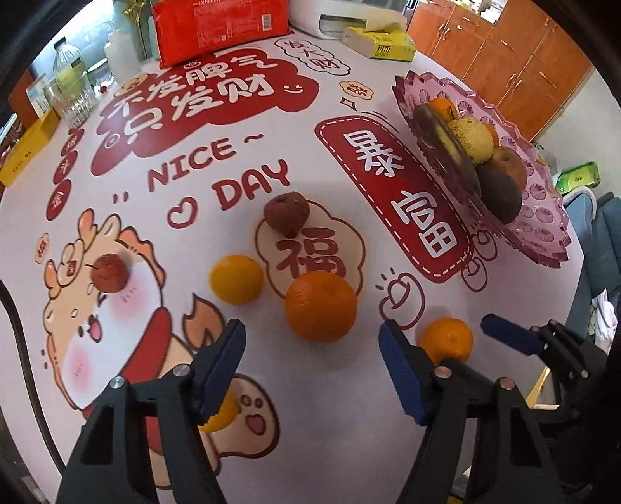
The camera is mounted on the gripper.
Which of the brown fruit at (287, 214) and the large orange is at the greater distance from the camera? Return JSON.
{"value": "brown fruit"}
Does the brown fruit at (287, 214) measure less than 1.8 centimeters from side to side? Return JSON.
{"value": false}
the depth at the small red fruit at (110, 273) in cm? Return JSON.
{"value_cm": 13.2}
